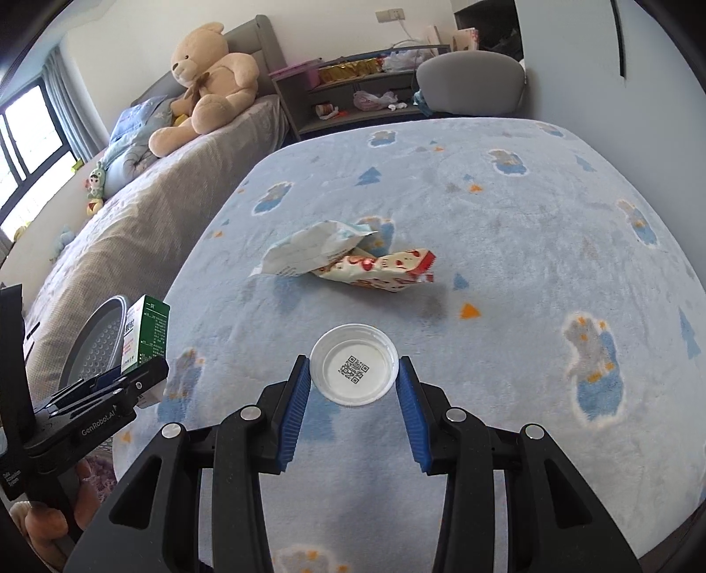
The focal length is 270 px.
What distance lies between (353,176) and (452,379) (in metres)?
0.302

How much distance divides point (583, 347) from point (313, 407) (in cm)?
19.8

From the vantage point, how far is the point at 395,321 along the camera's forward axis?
197 mm

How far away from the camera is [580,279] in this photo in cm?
17.1

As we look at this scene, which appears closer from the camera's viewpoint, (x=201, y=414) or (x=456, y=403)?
(x=456, y=403)

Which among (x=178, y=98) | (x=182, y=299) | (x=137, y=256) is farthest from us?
(x=178, y=98)

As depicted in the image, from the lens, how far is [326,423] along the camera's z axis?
162mm

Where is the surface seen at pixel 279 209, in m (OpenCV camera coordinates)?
(-0.102, -0.118, 0.348)

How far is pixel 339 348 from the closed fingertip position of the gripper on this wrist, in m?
0.013

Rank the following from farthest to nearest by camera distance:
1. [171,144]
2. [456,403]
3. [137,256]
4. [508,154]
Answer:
1. [171,144]
2. [137,256]
3. [508,154]
4. [456,403]

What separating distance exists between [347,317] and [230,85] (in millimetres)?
1589

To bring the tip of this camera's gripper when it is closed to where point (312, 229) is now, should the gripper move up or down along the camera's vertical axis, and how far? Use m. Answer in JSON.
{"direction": "up", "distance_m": 0.090}

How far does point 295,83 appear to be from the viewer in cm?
104.4

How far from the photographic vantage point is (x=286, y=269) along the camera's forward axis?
0.217 metres

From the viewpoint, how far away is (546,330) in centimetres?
15.7

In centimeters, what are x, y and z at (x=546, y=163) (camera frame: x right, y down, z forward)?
(27.9, -19.1, 28.3)

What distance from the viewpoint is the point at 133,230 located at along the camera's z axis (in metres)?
0.555

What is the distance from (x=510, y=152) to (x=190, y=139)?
1442 millimetres

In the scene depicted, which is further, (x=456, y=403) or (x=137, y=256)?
(x=137, y=256)

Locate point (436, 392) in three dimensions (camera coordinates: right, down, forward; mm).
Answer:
(29, 34, 88)

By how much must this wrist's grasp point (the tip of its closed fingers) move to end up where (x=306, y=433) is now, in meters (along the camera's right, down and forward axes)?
(-0.032, 0.054, 0.031)

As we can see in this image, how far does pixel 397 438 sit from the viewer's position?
145 millimetres

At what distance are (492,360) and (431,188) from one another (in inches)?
8.51

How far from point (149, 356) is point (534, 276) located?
31.6 centimetres

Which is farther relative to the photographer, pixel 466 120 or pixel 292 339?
pixel 466 120

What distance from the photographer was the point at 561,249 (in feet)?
0.635

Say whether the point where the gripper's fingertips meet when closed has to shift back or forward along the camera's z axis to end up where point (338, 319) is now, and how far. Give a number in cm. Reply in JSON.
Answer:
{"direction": "forward", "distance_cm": 8.3}
